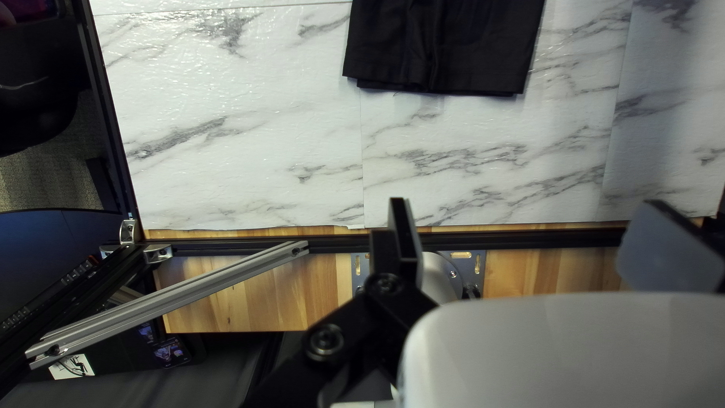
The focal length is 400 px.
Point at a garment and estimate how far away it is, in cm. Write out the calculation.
Pixel: (429, 45)
Endpoints: (347, 47), (533, 47)
Apparent size = 533 - 347 = 186 px
Real size: about 20.8 cm
Distance = focal length * real size / apparent size = 400 * 20.8 / 186 = 44.7 cm
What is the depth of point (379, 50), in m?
0.45
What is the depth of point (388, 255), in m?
0.12
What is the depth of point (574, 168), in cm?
50.5
